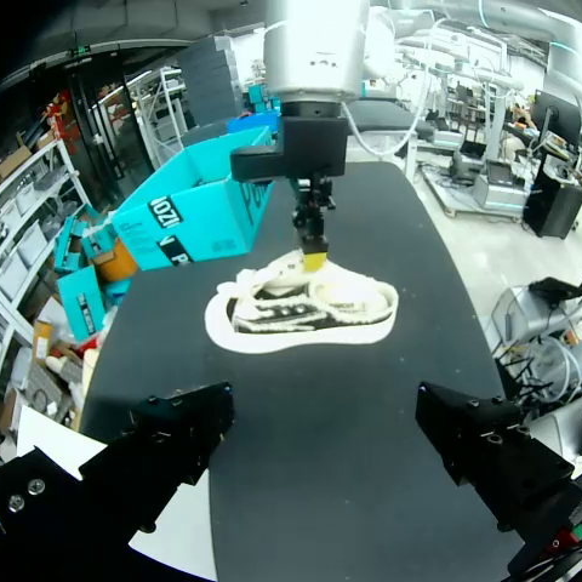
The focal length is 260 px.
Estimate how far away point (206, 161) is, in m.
0.664
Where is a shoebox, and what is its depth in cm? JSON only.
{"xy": [188, 215], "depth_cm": 38.9}
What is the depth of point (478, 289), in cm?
127.0
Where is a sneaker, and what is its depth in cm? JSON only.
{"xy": [280, 306], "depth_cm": 32.7}
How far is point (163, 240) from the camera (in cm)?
42.5
